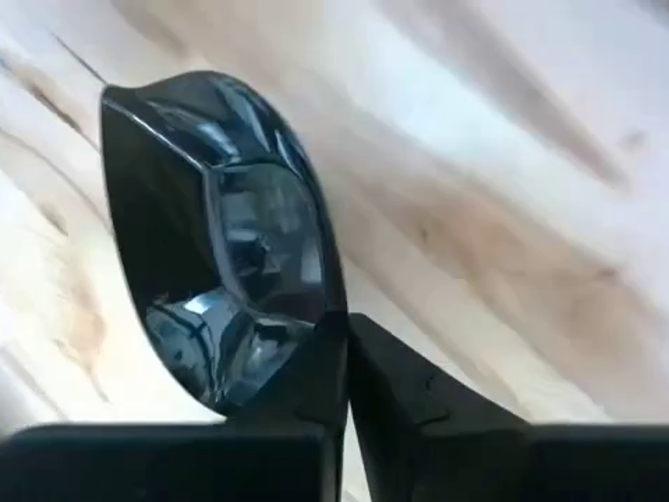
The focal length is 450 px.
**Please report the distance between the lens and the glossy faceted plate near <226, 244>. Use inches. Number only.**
4.8

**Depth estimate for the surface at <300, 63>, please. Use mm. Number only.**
147

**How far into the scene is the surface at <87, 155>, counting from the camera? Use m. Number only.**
0.168

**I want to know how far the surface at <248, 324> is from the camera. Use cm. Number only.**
12.4

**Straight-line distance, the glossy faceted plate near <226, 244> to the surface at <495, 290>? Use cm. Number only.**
8.2

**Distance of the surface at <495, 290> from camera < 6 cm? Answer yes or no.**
No.

